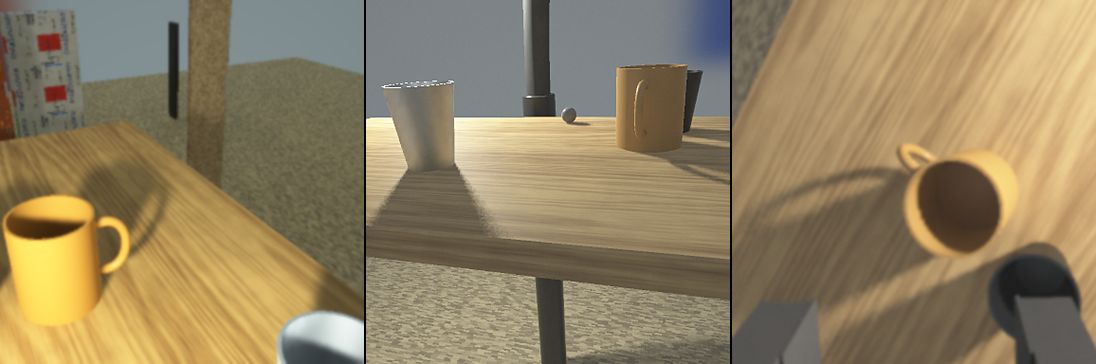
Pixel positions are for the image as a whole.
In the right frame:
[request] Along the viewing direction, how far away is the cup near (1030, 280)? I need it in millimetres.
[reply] approx. 499 mm
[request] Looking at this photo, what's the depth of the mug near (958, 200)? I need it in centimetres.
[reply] approx. 51.3 cm
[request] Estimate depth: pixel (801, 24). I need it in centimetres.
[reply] approx. 55.1 cm
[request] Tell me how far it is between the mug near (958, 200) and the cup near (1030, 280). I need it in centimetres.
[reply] approx. 10.9 cm
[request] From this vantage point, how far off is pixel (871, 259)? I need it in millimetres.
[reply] approx. 559 mm
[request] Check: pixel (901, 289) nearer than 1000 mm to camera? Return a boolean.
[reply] true
